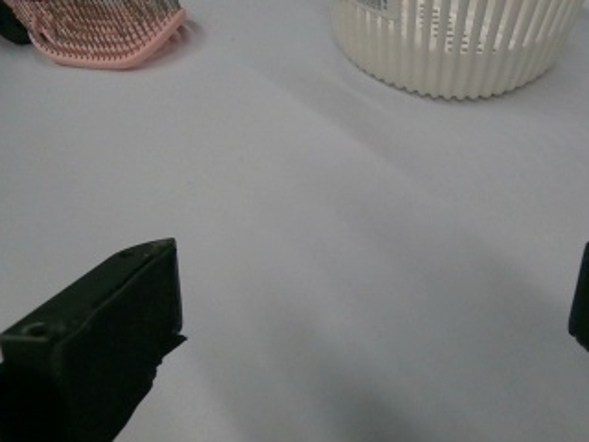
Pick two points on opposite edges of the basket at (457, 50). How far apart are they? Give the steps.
Actual size ≈ 12.4 cm
Edges: (343, 49), (560, 49)
Apparent size = 560 − 343 = 217 px
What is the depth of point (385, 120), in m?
0.23
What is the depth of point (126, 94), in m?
0.27
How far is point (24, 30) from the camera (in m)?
0.29
